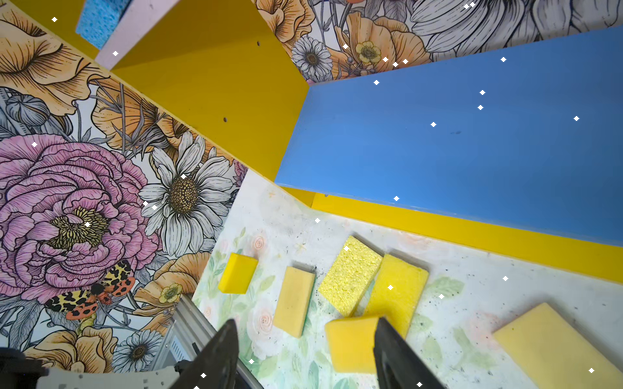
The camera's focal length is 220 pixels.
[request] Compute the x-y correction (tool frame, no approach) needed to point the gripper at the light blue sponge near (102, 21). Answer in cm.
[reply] 15.8 to the left, then 13.3 up
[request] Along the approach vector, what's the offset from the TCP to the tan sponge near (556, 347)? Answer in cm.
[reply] 8.6
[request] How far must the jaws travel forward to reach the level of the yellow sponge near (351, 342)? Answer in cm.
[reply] 15.4
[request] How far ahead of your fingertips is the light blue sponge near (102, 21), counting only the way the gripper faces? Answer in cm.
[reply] 15.6
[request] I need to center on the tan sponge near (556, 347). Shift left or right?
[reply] right
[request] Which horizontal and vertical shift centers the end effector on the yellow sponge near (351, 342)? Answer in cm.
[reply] 7.5 to the right, then 24.7 down
